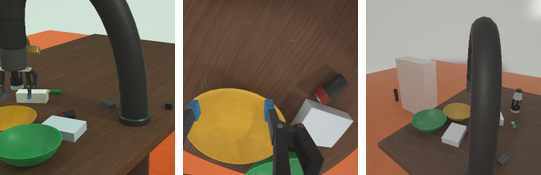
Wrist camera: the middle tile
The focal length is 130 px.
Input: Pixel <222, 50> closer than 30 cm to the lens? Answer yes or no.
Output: yes
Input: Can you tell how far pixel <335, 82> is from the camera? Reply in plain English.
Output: Around 17.9 cm.
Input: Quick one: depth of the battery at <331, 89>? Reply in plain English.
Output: Close to 17.9 cm.
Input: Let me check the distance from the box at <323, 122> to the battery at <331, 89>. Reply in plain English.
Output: My estimate is 5.8 cm.
